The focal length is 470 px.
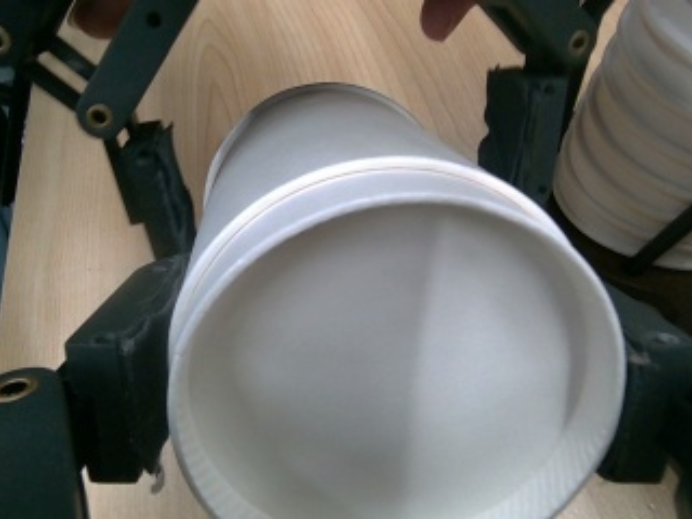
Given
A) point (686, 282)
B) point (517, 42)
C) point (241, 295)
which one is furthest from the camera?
point (686, 282)

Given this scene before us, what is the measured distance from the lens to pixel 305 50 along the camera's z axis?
0.297 m

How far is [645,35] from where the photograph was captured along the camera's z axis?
0.145 m

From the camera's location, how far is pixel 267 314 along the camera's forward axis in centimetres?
6.4

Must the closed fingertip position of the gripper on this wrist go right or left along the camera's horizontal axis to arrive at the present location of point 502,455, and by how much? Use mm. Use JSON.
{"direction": "right", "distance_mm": 23}

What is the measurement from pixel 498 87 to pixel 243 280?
10.4 cm

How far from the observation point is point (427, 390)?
7.1 cm

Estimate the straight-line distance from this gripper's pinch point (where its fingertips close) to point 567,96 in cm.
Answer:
7.8

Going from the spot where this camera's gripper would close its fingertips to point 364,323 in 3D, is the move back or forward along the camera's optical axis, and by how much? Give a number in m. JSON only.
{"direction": "back", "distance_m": 0.046}

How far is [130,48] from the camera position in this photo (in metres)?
0.098

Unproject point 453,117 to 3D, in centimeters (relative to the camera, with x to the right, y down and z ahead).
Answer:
(5.8, -7.7, 26.0)

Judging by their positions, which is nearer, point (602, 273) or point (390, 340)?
point (390, 340)

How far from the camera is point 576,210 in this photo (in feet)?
0.664

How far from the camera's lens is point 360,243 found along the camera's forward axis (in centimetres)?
6.2

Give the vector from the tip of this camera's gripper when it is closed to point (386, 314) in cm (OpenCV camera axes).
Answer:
(0.4, 0.1, -4.6)

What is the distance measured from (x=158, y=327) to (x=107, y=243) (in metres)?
0.192

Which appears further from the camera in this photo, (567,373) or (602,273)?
(602,273)

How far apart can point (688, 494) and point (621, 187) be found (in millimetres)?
135

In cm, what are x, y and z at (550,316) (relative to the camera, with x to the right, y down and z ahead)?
(2.9, 0.8, 6.9)

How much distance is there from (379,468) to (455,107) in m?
0.230

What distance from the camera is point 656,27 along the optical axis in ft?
0.457

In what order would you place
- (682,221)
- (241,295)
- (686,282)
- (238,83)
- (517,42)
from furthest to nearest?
(238,83)
(686,282)
(682,221)
(517,42)
(241,295)

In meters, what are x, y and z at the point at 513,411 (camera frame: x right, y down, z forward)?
(0.026, 0.024, 0.074)

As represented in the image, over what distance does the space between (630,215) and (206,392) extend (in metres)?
0.174

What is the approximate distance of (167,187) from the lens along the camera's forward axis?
122 mm

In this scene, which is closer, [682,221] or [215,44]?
[682,221]
